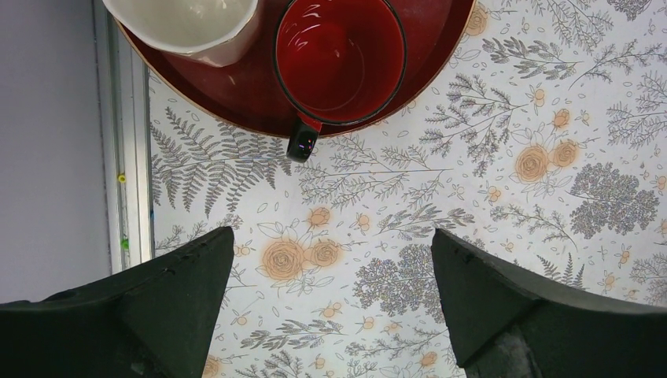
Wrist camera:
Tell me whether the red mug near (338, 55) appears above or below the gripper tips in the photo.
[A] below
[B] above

[B]

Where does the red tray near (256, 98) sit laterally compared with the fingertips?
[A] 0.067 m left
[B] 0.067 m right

[A]

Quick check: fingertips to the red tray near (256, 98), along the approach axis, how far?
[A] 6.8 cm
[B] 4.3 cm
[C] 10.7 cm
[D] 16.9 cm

[D]

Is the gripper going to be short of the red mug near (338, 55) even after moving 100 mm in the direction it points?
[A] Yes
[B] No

[A]

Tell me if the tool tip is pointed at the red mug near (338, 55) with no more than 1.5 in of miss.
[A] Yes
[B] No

[A]

